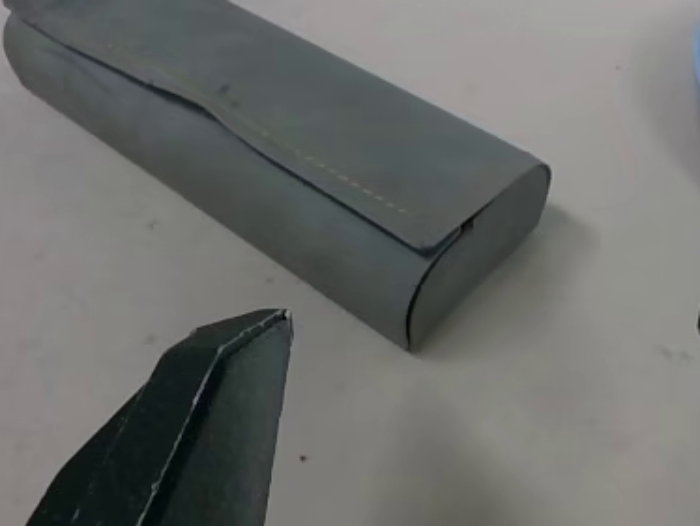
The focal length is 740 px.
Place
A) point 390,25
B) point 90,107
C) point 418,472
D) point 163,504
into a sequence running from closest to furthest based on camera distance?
point 163,504
point 418,472
point 90,107
point 390,25

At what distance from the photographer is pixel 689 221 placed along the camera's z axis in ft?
0.641

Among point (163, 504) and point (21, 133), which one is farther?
point (21, 133)

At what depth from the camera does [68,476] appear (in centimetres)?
6.7

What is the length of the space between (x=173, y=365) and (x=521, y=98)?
17.9 centimetres

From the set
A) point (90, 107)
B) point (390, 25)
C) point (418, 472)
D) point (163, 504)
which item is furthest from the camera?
point (390, 25)

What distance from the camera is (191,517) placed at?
0.068 m

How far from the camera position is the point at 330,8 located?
0.864ft

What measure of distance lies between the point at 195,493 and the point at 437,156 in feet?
0.369

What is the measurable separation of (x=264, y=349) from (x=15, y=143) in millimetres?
152

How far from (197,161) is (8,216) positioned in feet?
0.173

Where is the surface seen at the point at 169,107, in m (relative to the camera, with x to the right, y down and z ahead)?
(-0.044, -0.038, 0.185)

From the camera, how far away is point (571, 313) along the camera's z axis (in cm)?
17.4

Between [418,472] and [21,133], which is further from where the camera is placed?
[21,133]

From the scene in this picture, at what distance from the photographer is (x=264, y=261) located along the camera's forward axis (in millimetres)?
184

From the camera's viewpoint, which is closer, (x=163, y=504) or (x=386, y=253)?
(x=163, y=504)

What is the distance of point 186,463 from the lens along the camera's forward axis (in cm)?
6.7

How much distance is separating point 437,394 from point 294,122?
70 mm

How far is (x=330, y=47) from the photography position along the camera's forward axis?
246mm

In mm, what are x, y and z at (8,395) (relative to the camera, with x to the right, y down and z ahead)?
(-70, 28, 159)

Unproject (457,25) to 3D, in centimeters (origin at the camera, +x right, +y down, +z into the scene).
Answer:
(3.8, -8.4, 25.8)

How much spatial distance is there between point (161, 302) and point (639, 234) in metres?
0.123

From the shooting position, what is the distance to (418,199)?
156 mm
